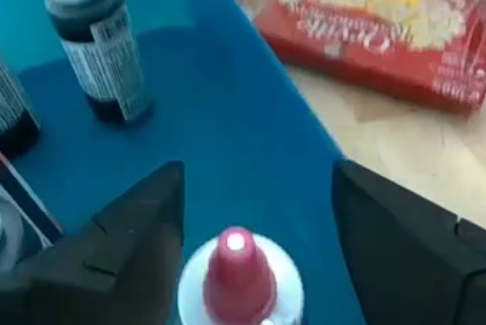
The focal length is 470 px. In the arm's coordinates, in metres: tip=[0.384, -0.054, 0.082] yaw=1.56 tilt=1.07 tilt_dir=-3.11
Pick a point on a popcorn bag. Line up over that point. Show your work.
Popcorn bag: pixel (418, 36)
Going straight down, the gripper lands at: (264, 311)
Gap right in the image ~ 0.095 m
Gap up in the image ~ 0.139 m
Image right, in the arm's axes = (cos(yaw), sin(yaw)) = (cos(1.56), sin(1.56)) = (0.011, 1.000)
Image up, in the arm's axes = (-sin(yaw), cos(yaw)) = (-1.000, 0.011)
Move = gap right * image right + gap up * image up = 0.095 * (0.011, 1.000) + 0.139 * (-1.000, 0.011) = (-0.138, 0.097) m
New position = tip + move = (0.384, -0.054) + (-0.138, 0.097) = (0.246, 0.043) m
Distance to move = sqrt((-0.138)**2 + 0.097**2) = 0.169 m
Lined up already (within 0.02 m)? 0.169 >= 0.02, so no
